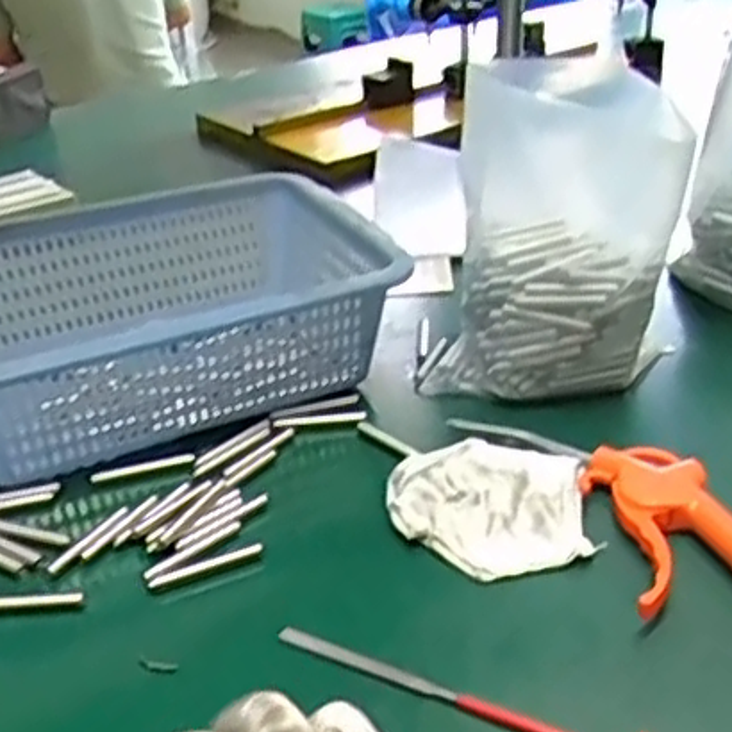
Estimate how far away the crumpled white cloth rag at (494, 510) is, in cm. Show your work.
Endpoints: (385, 506), (582, 506)
True span ≈ 10.9 cm
Apparent span = 582 − 385 = 197 px
Focal length ≈ 1030 px
Depth = focal length × true span ÷ apparent span = 1030 × 10.9 ÷ 197 = 57.0 cm
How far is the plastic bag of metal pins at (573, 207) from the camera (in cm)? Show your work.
Endpoints: (588, 56), (536, 400)
True span ≈ 21.9 cm
Apparent span = √((588 − 536)² + (400 − 56)²) = 348 px
Depth = focal length × true span ÷ apparent span = 1030 × 21.9 ÷ 348 = 64.8 cm
